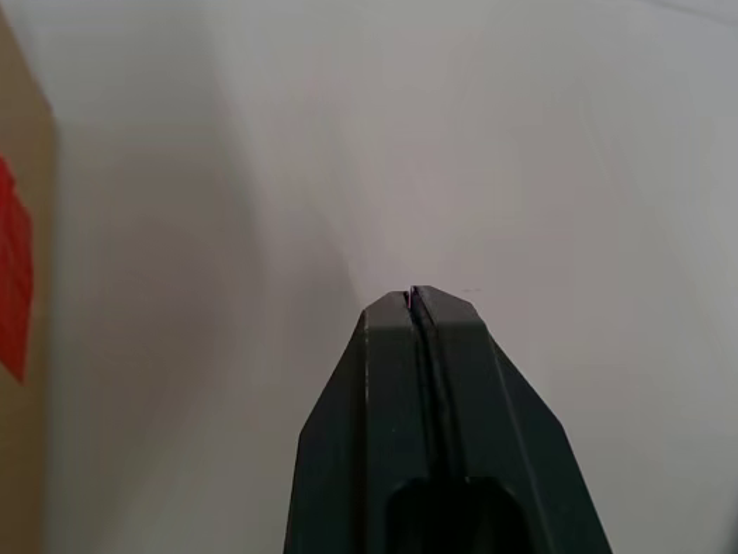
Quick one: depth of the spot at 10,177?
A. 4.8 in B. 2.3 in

A. 4.8 in

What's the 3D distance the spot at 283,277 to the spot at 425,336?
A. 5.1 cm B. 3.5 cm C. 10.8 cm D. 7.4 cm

D. 7.4 cm

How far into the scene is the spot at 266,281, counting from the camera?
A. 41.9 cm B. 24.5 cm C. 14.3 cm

C. 14.3 cm

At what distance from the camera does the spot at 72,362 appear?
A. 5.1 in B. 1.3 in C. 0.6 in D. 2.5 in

A. 5.1 in

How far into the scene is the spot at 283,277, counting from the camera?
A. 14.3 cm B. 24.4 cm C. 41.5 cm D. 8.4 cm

A. 14.3 cm

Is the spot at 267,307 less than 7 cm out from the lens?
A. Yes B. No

B. No

